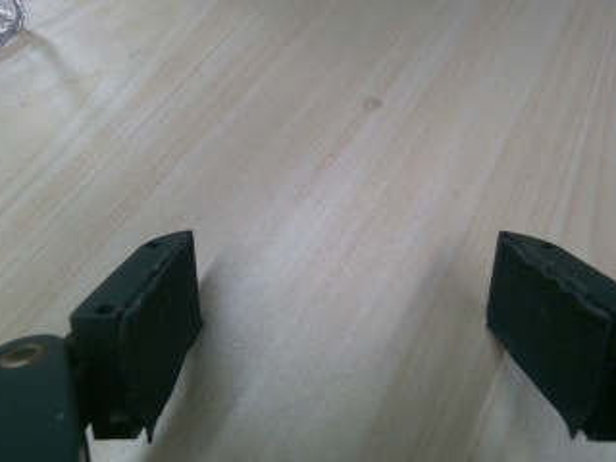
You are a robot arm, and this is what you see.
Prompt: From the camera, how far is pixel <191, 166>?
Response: ~12.6 cm

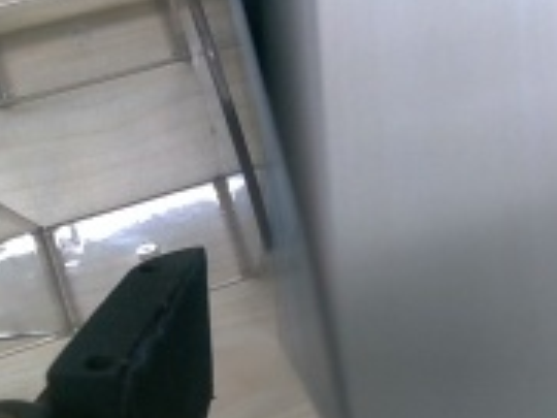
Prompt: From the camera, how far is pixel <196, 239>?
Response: ~29.2 cm

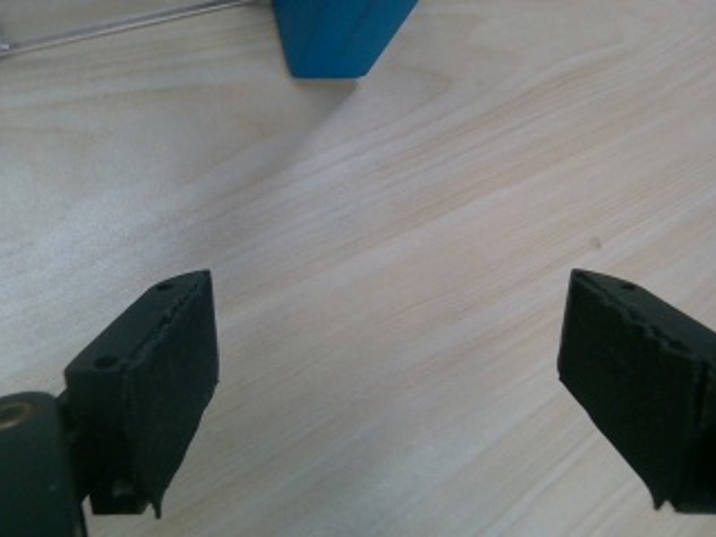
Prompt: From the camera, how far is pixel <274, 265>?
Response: ~15.5 cm

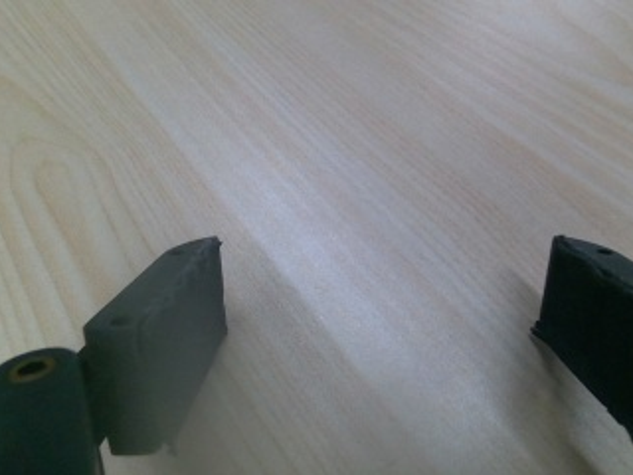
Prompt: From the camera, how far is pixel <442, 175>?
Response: ~12.5 cm

